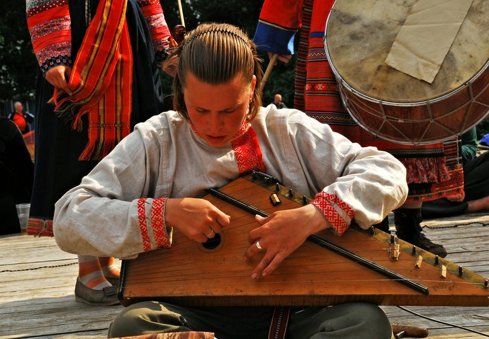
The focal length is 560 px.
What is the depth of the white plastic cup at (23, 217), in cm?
455.5
